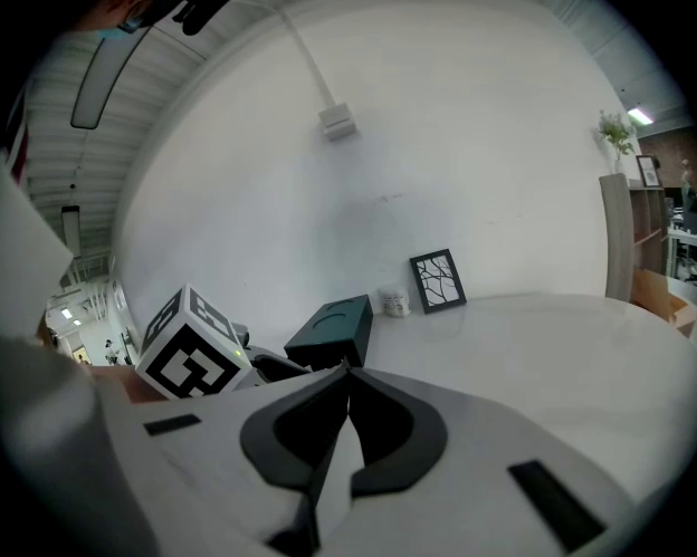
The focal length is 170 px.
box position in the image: <333, 330>
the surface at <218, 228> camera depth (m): 0.56
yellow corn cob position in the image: Not in the image
